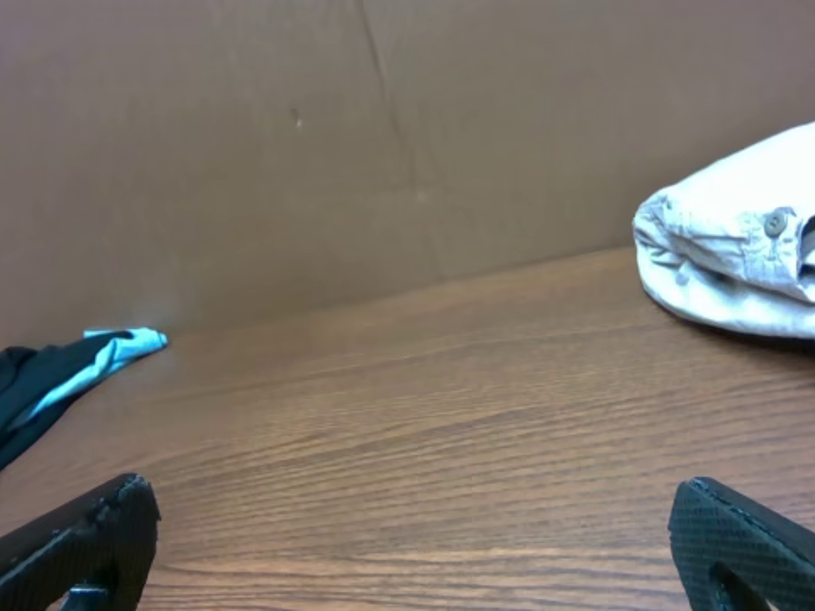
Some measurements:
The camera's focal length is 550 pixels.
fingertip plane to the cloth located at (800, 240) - 0.249 meters
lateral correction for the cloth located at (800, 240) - right
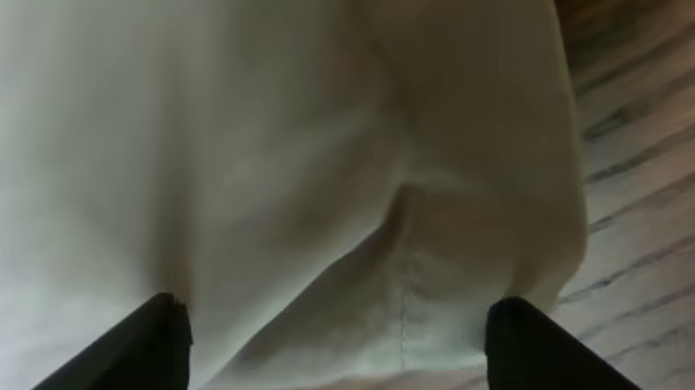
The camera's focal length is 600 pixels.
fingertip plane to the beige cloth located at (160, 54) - 0.022 meters
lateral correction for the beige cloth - left
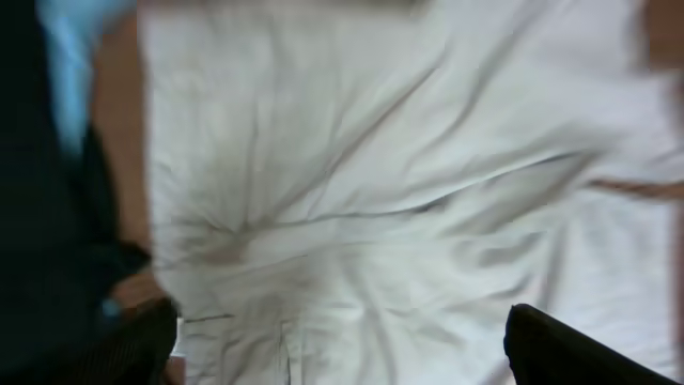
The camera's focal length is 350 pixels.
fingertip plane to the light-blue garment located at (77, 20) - 0.262 meters
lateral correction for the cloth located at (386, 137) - right
